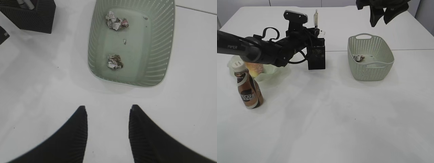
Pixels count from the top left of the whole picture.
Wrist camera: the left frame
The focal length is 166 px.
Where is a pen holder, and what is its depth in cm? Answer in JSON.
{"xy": [34, 15], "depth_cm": 30.1}
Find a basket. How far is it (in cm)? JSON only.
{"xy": [162, 50], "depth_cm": 34.7}
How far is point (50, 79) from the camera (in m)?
0.376
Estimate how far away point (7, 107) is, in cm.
35.9
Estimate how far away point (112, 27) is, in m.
0.393
